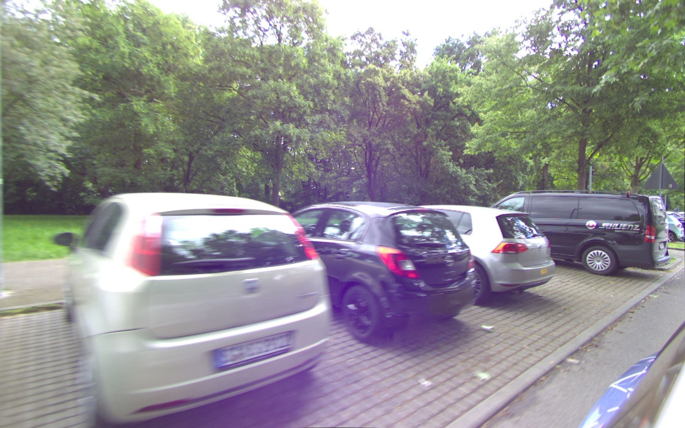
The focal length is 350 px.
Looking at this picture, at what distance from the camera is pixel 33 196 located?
1268 inches

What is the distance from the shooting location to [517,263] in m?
5.10

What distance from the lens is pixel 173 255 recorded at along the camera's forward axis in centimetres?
342

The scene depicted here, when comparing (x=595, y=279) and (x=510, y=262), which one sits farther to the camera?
(x=595, y=279)

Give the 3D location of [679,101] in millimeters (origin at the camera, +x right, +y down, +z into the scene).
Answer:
(9181, -2801, 9531)

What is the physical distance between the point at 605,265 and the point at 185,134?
727 inches

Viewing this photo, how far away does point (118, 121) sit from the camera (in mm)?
16111

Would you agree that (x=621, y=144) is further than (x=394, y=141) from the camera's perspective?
No

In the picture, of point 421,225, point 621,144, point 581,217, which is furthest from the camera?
point 621,144

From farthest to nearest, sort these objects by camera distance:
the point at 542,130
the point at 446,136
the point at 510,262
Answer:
the point at 446,136 → the point at 542,130 → the point at 510,262

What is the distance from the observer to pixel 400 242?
3.73m

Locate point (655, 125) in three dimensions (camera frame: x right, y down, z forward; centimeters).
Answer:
(1046, -266, 1166)

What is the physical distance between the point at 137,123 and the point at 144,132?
0.64m

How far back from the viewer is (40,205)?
33.5 metres

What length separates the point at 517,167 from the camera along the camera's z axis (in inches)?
924

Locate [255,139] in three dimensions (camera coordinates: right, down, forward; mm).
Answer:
(-4926, -4092, 21289)

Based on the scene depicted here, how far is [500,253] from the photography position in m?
5.18

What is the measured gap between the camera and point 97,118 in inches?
679

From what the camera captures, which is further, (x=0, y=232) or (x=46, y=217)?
(x=46, y=217)

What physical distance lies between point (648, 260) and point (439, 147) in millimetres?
14921

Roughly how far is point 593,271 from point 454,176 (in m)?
15.6

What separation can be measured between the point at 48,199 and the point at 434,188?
3462 cm

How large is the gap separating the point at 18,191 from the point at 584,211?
41.8 metres
